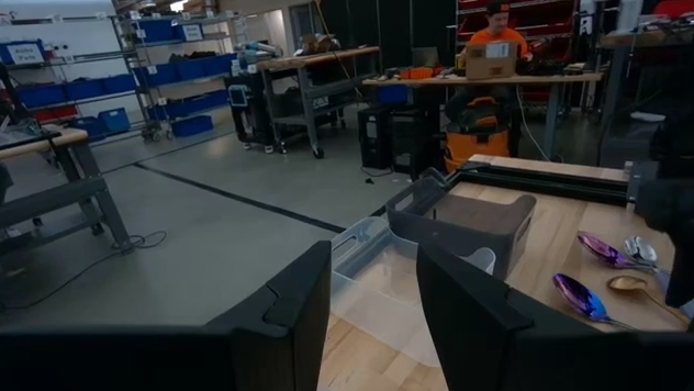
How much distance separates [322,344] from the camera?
8.9cm

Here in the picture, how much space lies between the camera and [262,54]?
4.030 metres

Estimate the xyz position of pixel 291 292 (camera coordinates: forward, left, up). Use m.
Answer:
(0.071, 0.011, -0.019)

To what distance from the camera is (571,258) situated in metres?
0.509

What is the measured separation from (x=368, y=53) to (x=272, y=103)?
1.221 m

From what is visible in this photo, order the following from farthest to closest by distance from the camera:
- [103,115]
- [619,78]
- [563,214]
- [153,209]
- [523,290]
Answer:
[103,115], [153,209], [619,78], [563,214], [523,290]

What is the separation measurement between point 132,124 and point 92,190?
3968mm

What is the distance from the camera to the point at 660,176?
58.6 centimetres

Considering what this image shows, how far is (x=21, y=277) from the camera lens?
2242 millimetres

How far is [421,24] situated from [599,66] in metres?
2.289

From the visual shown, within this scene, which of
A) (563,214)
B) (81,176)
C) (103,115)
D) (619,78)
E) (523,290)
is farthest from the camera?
(103,115)

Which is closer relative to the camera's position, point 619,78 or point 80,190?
point 619,78

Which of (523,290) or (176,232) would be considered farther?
(176,232)

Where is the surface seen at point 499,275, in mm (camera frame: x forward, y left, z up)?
(472, -203, -106)

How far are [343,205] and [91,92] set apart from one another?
4612 mm

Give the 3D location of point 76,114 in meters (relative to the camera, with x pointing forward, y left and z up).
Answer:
(5.136, 3.934, 1.172)

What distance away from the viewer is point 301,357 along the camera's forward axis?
0.213ft

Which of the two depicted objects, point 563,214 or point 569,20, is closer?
point 563,214

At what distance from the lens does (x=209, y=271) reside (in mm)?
2090

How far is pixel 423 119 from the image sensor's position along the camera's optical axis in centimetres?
301.1

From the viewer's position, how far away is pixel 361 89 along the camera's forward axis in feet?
13.782

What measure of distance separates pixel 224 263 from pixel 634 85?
2839 mm

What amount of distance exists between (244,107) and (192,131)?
1652mm
